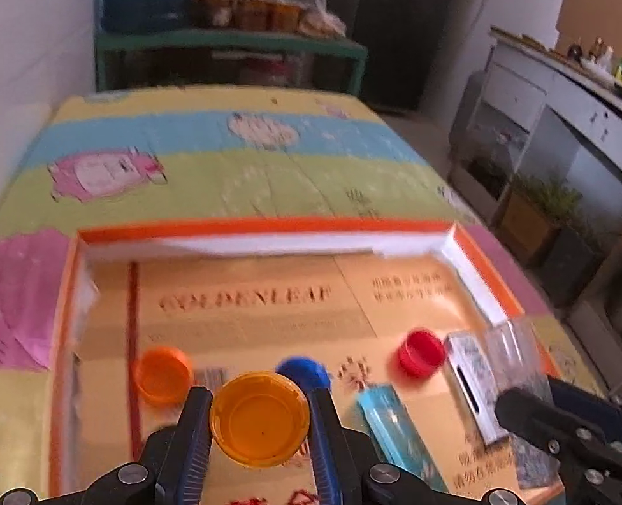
The camera sees pixel (441, 69) at a depth of 7.3 feet.
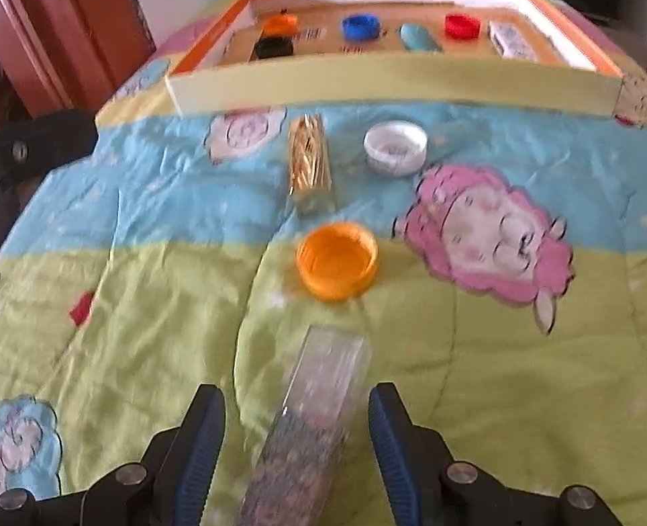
The camera sees pixel (16, 462) at a depth of 0.4 feet.
